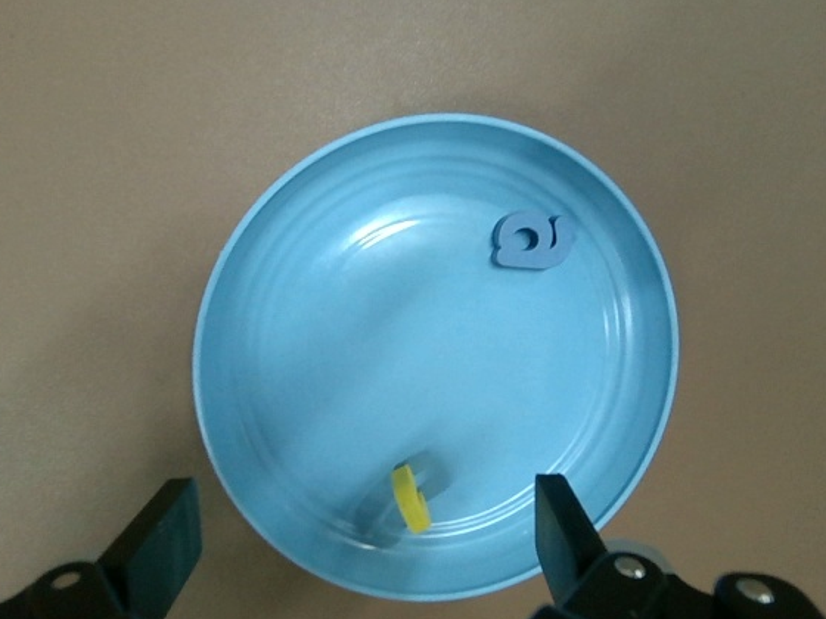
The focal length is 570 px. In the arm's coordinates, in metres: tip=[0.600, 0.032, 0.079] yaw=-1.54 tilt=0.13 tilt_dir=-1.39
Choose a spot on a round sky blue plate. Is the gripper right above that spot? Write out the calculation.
Round sky blue plate: at (292, 378)
Going straight down, the gripper lands at: (353, 398)
Gap right in the picture ~ -0.025 m
Gap up in the picture ~ 0.011 m
Picture right, in the arm's axes = (cos(yaw), sin(yaw)) = (cos(-1.54), sin(-1.54)) = (0.031, -1.000)
Picture up, in the arm's axes = (-sin(yaw), cos(yaw)) = (1.000, 0.031)
Move = gap right * picture right + gap up * picture up = -0.025 * (0.031, -1.000) + 0.011 * (1.000, 0.031) = (0.010, 0.025) m
Goal = tip + move = (0.600, 0.032) + (0.010, 0.025) = (0.610, 0.057) m
Length of the move = sqrt(0.010**2 + 0.025**2) = 0.027 m
Lined up (within 0.02 m)? 0.027 >= 0.02, so no
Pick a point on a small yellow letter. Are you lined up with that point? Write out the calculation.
Small yellow letter: at (407, 495)
Going straight down, the gripper lands at: (353, 398)
Gap right in the picture ~ 0.020 m
Gap up in the picture ~ -0.037 m
Picture right, in the arm's axes = (cos(yaw), sin(yaw)) = (cos(-1.54), sin(-1.54)) = (0.031, -1.000)
Picture up, in the arm's axes = (-sin(yaw), cos(yaw)) = (1.000, 0.031)
Move = gap right * picture right + gap up * picture up = 0.020 * (0.031, -1.000) + (-0.037) * (1.000, 0.031) = (-0.036, -0.021) m
Goal = tip + move = (0.600, 0.032) + (-0.036, -0.021) = (0.564, 0.011) m
Length of the move = sqrt((-0.036)**2 + (-0.021)**2) = 0.042 m
Lined up (within 0.02 m)? 0.042 >= 0.02, so no
